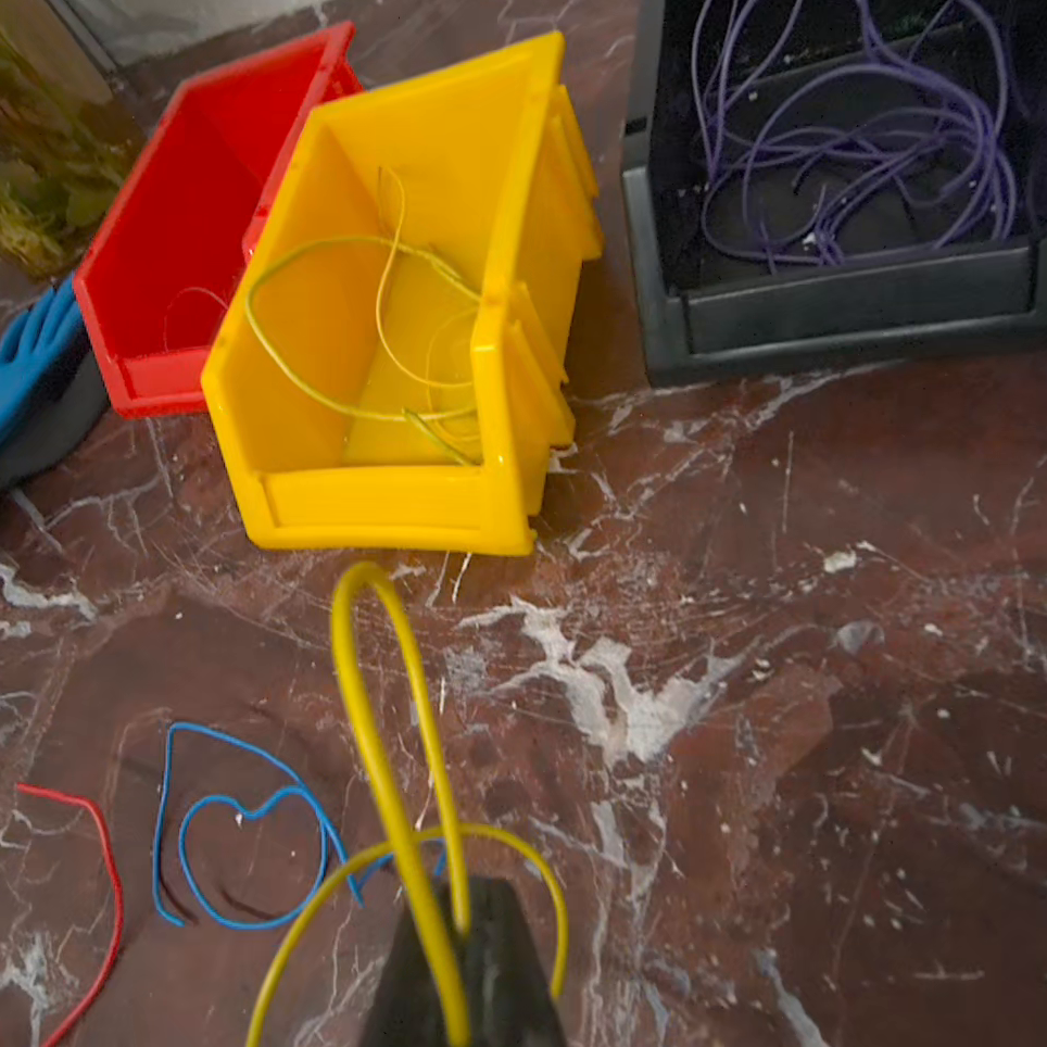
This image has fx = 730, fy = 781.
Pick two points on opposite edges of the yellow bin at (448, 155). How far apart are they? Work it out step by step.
Real span ≈ 18.3 cm
Edges: (395, 547), (408, 82)
Apparent span = √((408 - 395)² + (547 - 82)²) = 465 px
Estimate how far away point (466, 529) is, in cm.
24.9
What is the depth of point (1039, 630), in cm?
19.4
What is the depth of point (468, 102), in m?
0.302
